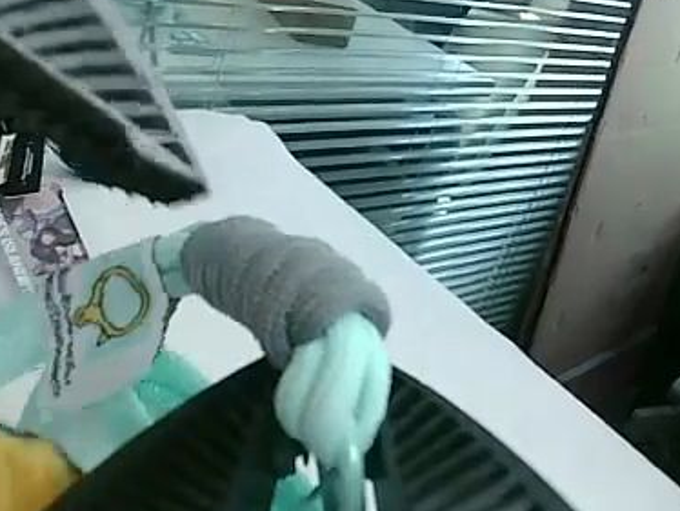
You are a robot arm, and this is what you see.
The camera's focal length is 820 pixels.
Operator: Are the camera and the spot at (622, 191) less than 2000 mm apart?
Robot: yes
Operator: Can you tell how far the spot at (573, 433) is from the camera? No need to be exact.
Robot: I'd estimate 518 mm.
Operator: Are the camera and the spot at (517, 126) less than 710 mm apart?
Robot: no
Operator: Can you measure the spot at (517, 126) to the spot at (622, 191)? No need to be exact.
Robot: Best guess: 181 mm.
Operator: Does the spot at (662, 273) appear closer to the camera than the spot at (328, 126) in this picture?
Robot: no
